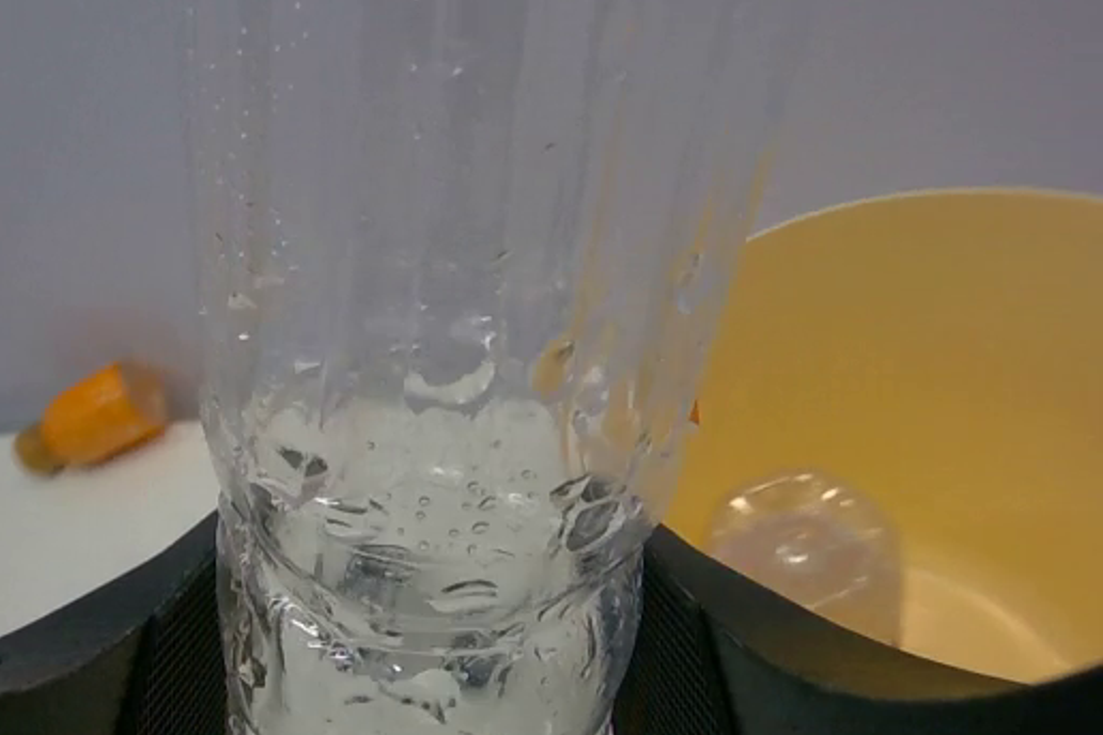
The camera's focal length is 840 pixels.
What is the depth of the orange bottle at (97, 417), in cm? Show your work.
Real size ~ 12.7 cm
Edge pixels: (19, 455), (161, 387)
Size in the image = sqrt((161 - 19)**2 + (455 - 387)**2) = 157 px
Depth = focal length * real size / size in the image = 840 * 12.7 / 157 = 67.9 cm
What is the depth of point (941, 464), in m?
0.375
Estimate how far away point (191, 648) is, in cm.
9.2
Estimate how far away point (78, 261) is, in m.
0.609
